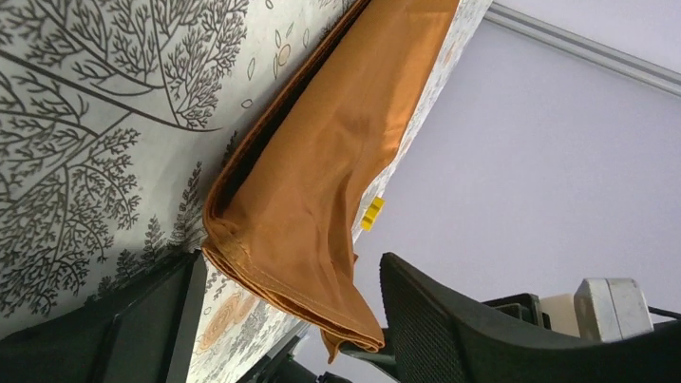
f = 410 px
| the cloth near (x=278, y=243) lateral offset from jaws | Left: 0.4cm |
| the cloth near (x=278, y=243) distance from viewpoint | 16.0cm |
